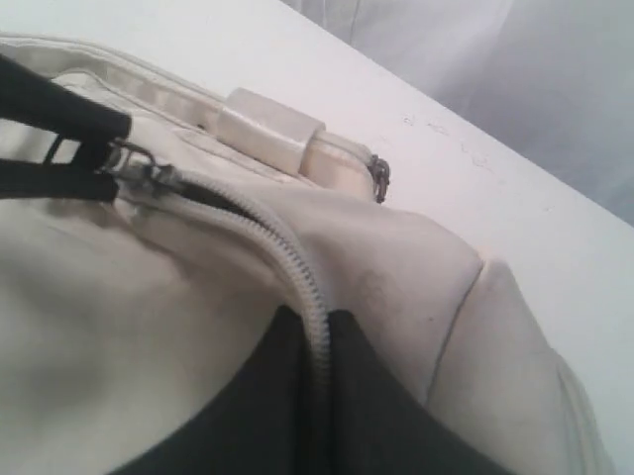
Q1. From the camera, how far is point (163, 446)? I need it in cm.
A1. 6.3 cm

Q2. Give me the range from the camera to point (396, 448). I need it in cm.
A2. 6.5 cm

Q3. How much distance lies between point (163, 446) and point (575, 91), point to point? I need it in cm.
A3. 46.0 cm

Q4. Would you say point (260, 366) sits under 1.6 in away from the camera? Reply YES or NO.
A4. NO

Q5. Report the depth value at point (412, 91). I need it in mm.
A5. 447 mm

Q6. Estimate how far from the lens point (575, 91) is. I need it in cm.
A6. 42.7 cm

